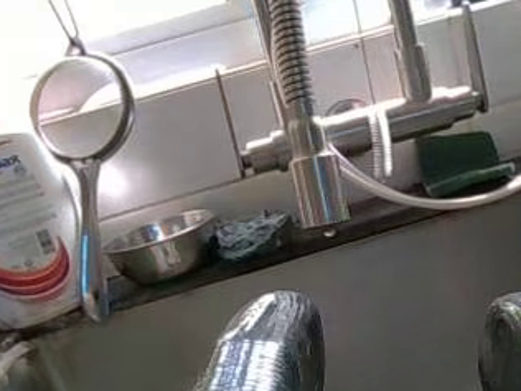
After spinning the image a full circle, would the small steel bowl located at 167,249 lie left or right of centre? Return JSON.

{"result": "left"}

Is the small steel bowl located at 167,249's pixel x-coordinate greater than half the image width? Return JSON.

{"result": "no"}

